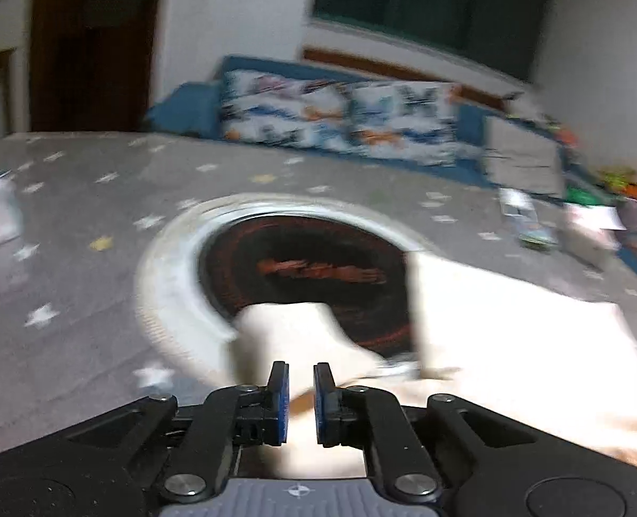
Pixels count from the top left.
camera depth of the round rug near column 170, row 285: 0.30 metres.
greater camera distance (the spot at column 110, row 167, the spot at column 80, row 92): The spot at column 80, row 92.
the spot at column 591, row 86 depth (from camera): 2.15 metres.
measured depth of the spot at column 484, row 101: 2.43 metres.
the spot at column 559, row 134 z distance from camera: 2.31 metres.
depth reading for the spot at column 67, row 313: 0.24 metres.
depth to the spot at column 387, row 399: 0.10 metres.
